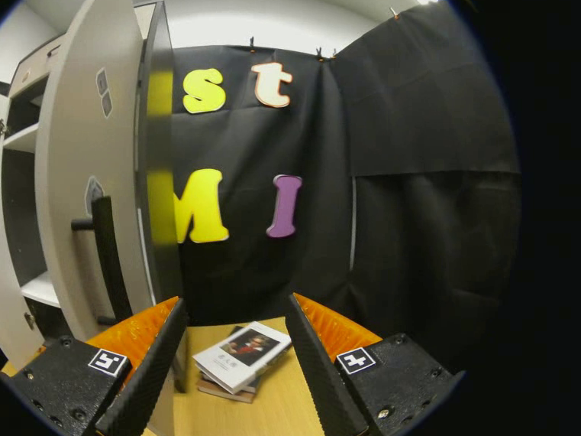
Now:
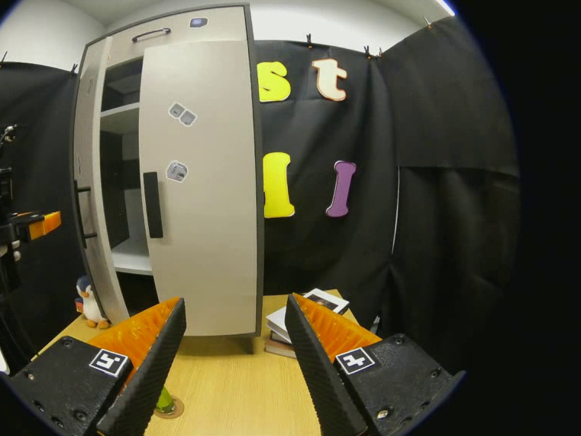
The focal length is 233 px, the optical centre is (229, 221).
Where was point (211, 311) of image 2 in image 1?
hidden
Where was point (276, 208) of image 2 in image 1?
[207, 232]
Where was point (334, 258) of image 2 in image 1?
[279, 283]
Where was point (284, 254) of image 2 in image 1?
[215, 282]
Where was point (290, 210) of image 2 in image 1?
[223, 233]
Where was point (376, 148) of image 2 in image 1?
[327, 157]
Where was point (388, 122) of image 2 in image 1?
[341, 127]
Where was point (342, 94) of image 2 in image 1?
[285, 100]
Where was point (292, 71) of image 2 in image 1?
[229, 78]
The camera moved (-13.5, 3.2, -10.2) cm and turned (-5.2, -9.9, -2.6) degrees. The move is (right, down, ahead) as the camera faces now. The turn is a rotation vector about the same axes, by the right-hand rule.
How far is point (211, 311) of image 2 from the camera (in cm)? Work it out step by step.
Match in image 1: hidden, so can't triangulate
Estimated depth ≈ 52.9 cm
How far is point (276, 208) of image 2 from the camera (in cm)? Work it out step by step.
Match in image 1: (207, 232)
Lens distortion: small
Corrected for the turn = (207, 232) rotated by (5.2, 9.9, 2.6) degrees = (247, 211)
Shift in x = 247 - 276 = -29 px
Pixels from centre = 247 - 229 = 18 px
Depth = (focal length * move right - pixels from centre * move ahead) / shift = (233 * (-13.5) - 18 * (-10.2)) / (-29) = (-3145.5 - (-183.6)) / (-29) = -2961.9 / (-29) = 102.1 cm
